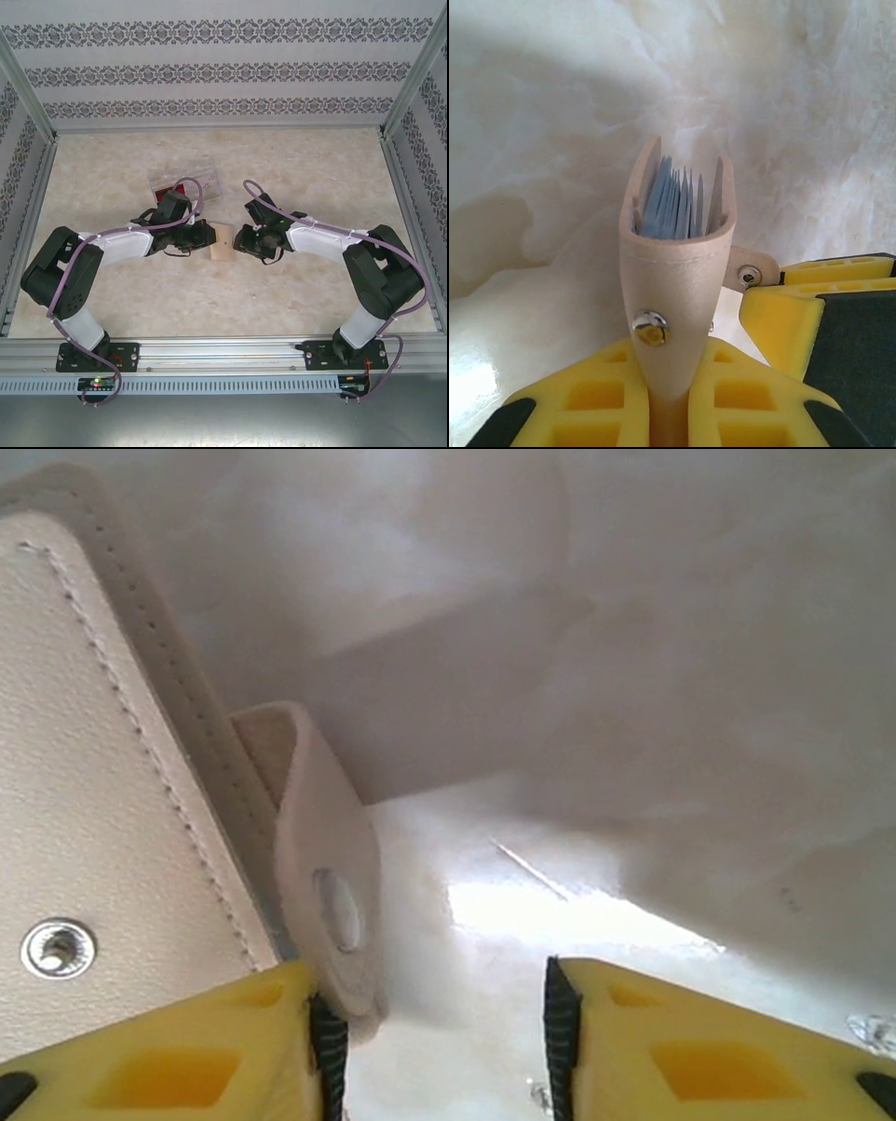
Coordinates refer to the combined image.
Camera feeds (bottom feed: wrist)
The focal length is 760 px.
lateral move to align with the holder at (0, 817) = Left: 53mm.
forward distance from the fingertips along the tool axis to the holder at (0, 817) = 6mm.
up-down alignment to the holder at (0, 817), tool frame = Up: 22mm.
